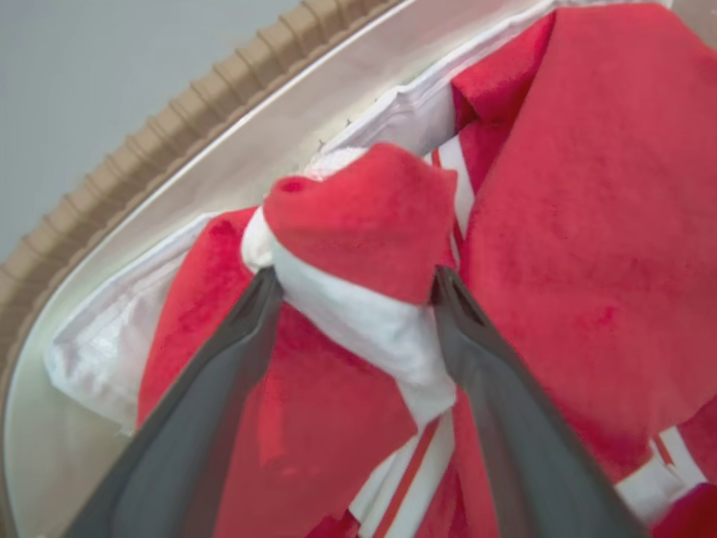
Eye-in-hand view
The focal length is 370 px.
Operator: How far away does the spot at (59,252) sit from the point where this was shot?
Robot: About 8.4cm.
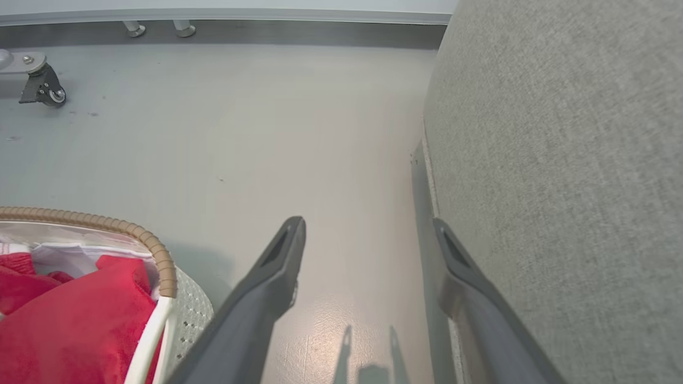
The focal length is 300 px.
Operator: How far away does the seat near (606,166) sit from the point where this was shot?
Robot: About 10.9cm.
